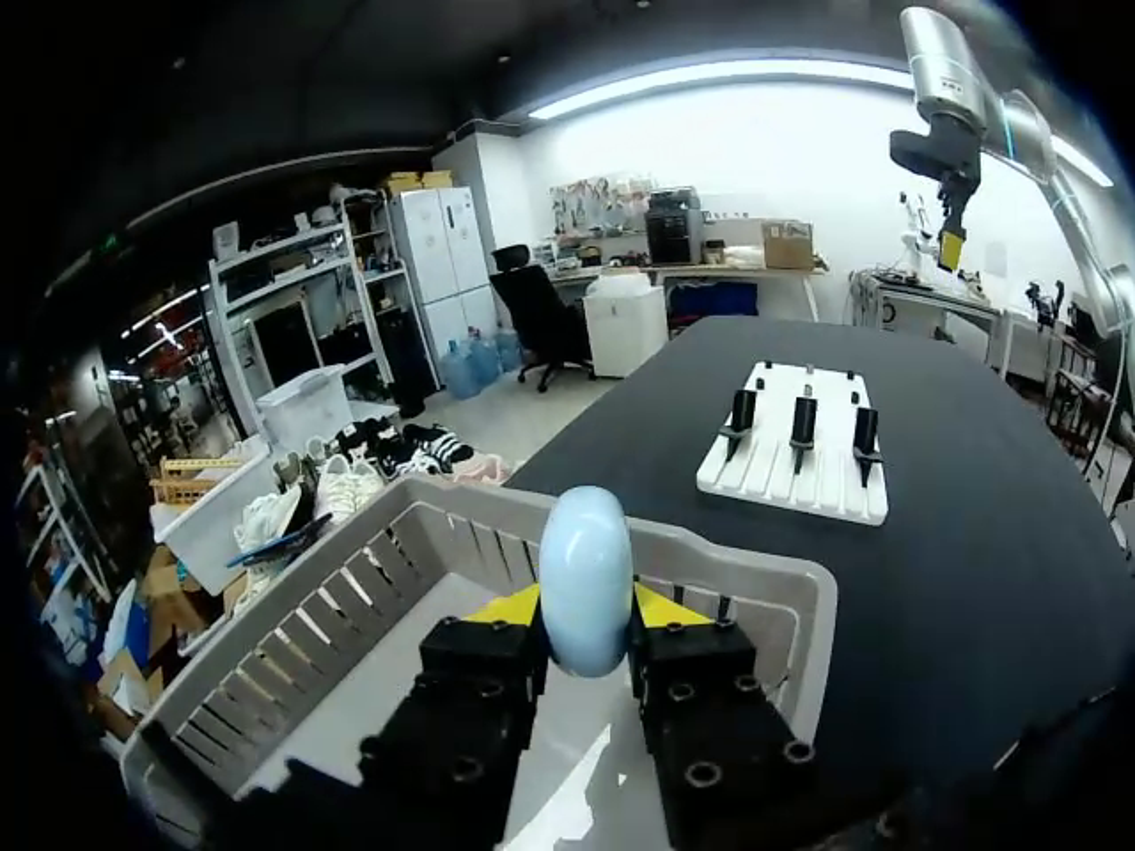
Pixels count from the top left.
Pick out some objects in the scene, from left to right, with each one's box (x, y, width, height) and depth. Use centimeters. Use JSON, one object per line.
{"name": "gray plastic basket", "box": [121, 477, 716, 369], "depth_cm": 23.0}
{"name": "white plastic bin", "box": [257, 365, 96, 87], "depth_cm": 98.0}
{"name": "shoe", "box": [305, 436, 23, 30], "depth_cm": 89.1}
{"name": "shoe", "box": [316, 454, 40, 71], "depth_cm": 64.1}
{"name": "shoe", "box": [351, 461, 34, 50], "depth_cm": 70.7}
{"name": "shoe", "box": [403, 424, 72, 48], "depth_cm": 82.0}
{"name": "blue water bottle", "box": [440, 340, 42, 61], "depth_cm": 279.4}
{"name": "blue water bottle", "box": [468, 328, 32, 60], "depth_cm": 298.2}
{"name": "black office chair", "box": [489, 245, 107, 149], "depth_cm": 255.4}
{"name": "blue water bottle", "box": [495, 328, 28, 44], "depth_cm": 316.2}
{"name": "white cabinet", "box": [583, 287, 86, 91], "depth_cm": 238.8}
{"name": "black coffee machine", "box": [646, 186, 58, 78], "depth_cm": 243.4}
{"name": "cardboard box", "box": [761, 220, 53, 51], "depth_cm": 196.6}

